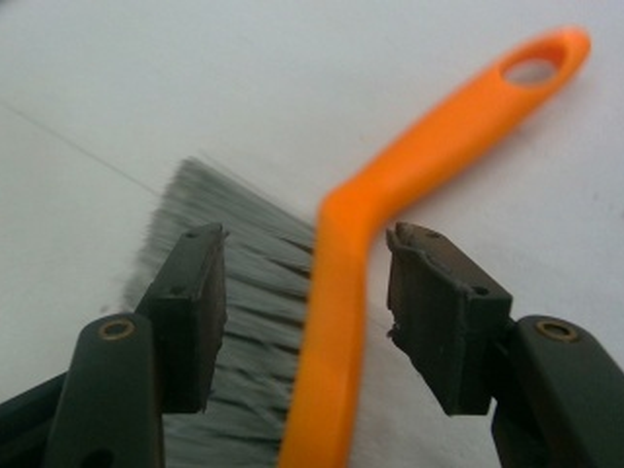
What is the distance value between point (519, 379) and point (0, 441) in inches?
2.88

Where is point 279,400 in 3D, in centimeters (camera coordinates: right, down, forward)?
(-0.9, 4.5, 11.4)

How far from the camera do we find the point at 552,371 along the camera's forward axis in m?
0.061

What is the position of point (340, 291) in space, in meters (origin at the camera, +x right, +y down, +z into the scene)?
(0.007, 0.016, 0.118)

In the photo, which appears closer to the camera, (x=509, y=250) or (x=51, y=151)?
(x=509, y=250)

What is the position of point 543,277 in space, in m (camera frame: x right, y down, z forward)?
(0.071, 0.014, 0.138)

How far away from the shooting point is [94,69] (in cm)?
20.5

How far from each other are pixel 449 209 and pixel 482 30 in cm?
8.9

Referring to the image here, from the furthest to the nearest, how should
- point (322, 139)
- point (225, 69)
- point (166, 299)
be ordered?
1. point (225, 69)
2. point (322, 139)
3. point (166, 299)

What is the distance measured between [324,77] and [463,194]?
3.12 inches

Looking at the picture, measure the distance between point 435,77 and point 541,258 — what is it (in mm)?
84

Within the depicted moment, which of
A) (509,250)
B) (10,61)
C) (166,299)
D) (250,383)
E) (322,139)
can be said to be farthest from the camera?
(10,61)

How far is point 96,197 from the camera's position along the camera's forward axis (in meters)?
0.170

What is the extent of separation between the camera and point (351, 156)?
0.546ft

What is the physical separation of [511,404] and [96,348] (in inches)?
2.54

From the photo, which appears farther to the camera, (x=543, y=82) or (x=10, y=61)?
(x=10, y=61)

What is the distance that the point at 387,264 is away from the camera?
0.138m

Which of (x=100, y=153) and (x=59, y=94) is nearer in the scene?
(x=100, y=153)

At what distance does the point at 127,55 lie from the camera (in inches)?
8.13

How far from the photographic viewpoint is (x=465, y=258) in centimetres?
8.6

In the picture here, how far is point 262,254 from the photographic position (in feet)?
0.483

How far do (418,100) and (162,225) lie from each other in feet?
0.371

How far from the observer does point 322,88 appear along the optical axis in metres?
0.183
